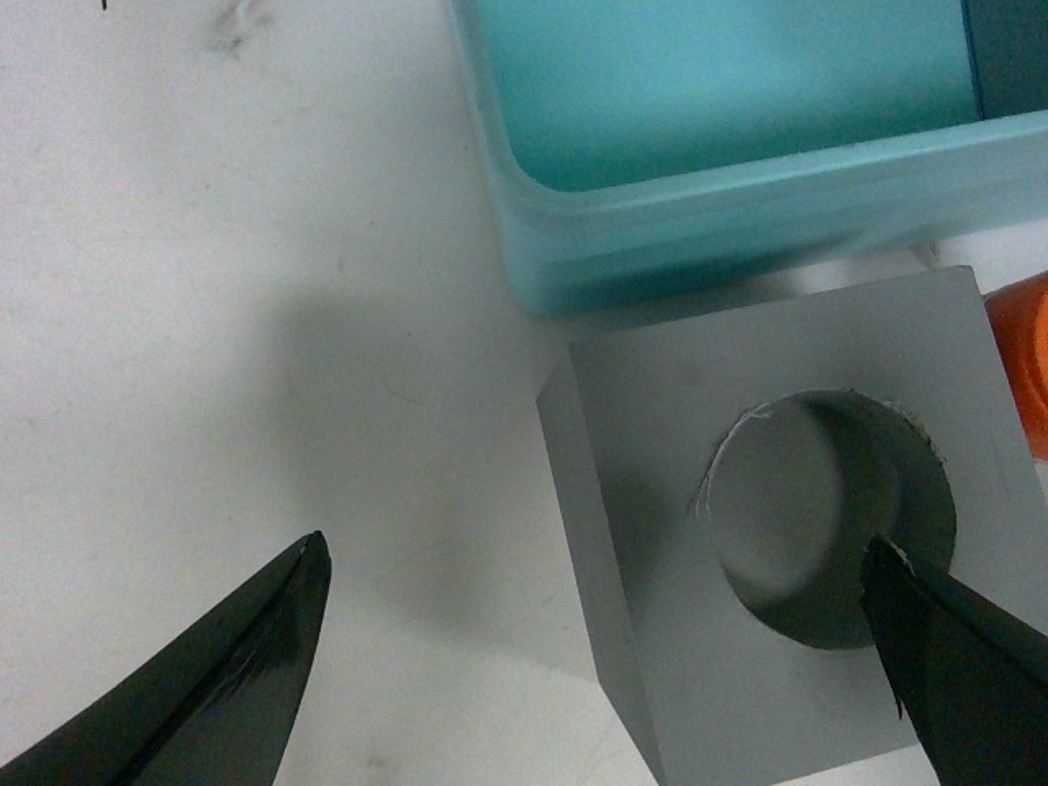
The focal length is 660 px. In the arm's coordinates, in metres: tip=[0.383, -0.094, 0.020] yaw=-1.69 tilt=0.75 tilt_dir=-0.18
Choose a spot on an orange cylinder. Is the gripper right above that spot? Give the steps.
Orange cylinder: at (1019, 351)
Spot straight below the gripper: (526, 544)
Error right in the image: about 0.098 m
Error up in the image: about 0.041 m
Image right, in the arm's axes = (cos(yaw), sin(yaw)) = (cos(-1.69), sin(-1.69)) = (-0.119, -0.993)
Image up, in the arm's axes = (-sin(yaw), cos(yaw)) = (0.993, -0.119)
Move = error right * image right + error up * image up = 0.098 * (-0.119, -0.993) + 0.041 * (0.993, -0.119) = (0.029, -0.102) m
Target = tip + move = (0.383, -0.094) + (0.029, -0.102) = (0.412, -0.196) m
Length of the move = sqrt(0.029^2 + (-0.102)^2) = 0.106 m
Lined up (within 0.02 m)? 0.106 >= 0.02, so no
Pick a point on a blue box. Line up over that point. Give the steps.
Blue box: at (703, 195)
Spot straight below the gripper: (526, 544)
Error right in the image: about 0.021 m
Error up in the image: about 0.058 m
Image right, in the arm's axes = (cos(yaw), sin(yaw)) = (cos(-1.69), sin(-1.69)) = (-0.119, -0.993)
Image up, in the arm's axes = (-sin(yaw), cos(yaw)) = (0.993, -0.119)
Move = error right * image right + error up * image up = 0.021 * (-0.119, -0.993) + 0.058 * (0.993, -0.119) = (0.055, -0.028) m
Target = tip + move = (0.383, -0.094) + (0.055, -0.028) = (0.438, -0.122) m
Length of the move = sqrt(0.055^2 + (-0.028)^2) = 0.062 m
Lined up before moving (within 0.02 m)? 0.062 >= 0.02, so no
